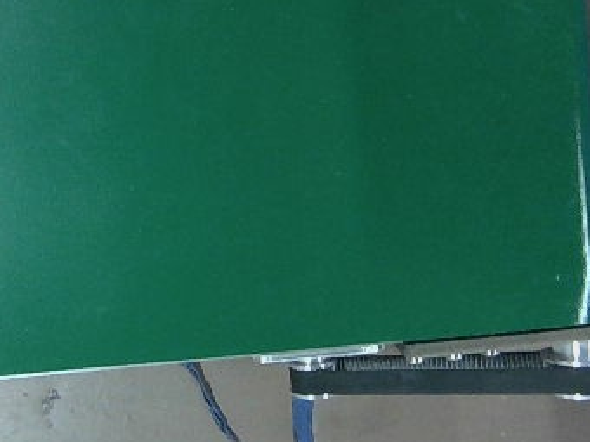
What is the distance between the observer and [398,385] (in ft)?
1.079

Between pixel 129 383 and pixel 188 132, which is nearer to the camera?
pixel 188 132

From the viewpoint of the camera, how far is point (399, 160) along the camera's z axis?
12.01 inches

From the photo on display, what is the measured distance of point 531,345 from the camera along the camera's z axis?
310 mm

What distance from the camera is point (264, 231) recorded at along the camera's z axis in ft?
0.993

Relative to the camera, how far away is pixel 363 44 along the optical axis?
30.0 cm

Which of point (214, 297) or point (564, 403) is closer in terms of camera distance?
point (214, 297)

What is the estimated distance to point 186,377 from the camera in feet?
1.237

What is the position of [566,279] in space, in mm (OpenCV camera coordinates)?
(100, 22, 312)

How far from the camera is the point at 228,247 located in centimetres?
30.2

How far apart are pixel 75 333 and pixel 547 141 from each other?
0.190 meters

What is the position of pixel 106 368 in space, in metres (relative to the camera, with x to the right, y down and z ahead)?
(-0.071, 0.056, 0.301)

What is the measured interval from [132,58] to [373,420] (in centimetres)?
20.3

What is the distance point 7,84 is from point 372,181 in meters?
0.141

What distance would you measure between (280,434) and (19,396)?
0.407 ft

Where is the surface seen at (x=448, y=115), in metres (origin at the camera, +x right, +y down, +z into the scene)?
(0.056, -0.039, 0.306)

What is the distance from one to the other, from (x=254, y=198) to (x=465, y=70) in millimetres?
91

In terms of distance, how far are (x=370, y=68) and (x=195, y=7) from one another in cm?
6.8

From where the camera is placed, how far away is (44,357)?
0.979 feet

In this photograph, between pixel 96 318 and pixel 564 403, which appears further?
pixel 564 403

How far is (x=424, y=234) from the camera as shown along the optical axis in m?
0.307
